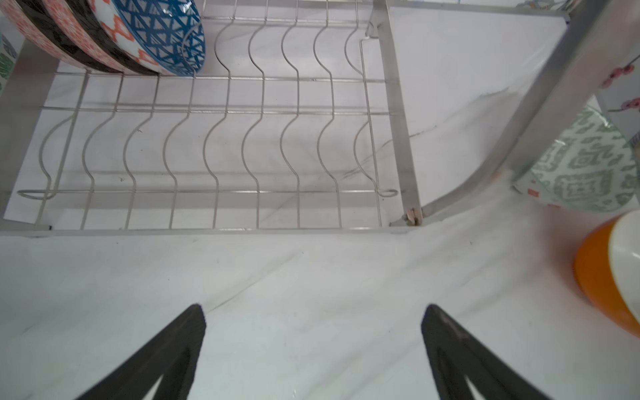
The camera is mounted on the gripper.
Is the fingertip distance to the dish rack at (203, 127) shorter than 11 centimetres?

nope

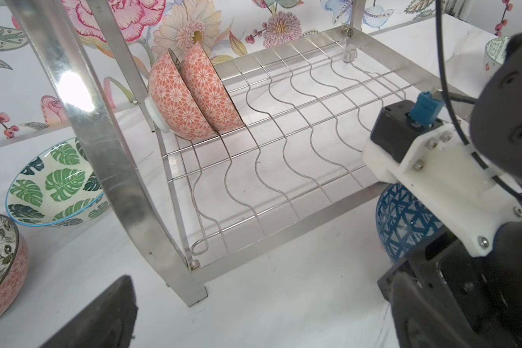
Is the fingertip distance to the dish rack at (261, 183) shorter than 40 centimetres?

yep

